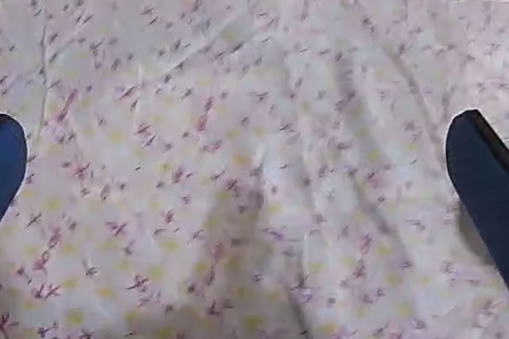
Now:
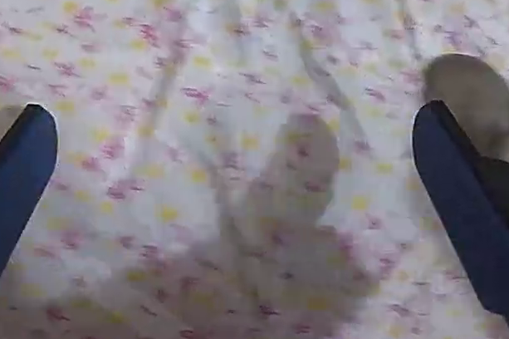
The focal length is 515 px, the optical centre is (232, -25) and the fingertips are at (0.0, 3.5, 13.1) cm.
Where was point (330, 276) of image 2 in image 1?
out of view
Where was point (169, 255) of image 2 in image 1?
out of view
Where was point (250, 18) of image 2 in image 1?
[313, 169]
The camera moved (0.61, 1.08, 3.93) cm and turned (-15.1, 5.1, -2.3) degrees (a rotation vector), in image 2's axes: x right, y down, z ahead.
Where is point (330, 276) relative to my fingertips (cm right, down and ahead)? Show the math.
In image 1: out of view, so can't triangulate
Estimated depth ≈ 11.7 cm
Right of the camera ≈ 2.6 cm
Down from the camera ≈ 7.9 cm
Offset = (right, down, depth) - fingertips = (2.6, 7.9, 11.7) - (0.0, 3.5, 13.1) = (2.6, 4.4, -1.4) cm
Between the fingers? no
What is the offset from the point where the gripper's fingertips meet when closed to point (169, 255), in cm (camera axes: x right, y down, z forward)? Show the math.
In image 1: out of view, so can't triangulate
Estimated depth ≈ 11.4 cm
Right of the camera ≈ -1.6 cm
Down from the camera ≈ 7.0 cm
Offset = (right, down, depth) - fingertips = (-1.6, 7.0, 11.4) - (0.0, 3.5, 13.1) = (-1.6, 3.5, -1.7) cm
Between the fingers? no
